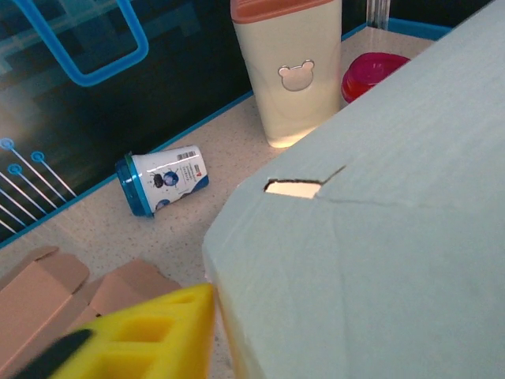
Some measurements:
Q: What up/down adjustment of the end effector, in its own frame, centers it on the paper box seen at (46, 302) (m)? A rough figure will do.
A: down: 0.22 meters
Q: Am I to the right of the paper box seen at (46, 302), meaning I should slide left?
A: yep
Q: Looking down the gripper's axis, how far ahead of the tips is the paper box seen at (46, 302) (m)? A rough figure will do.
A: about 0.20 meters
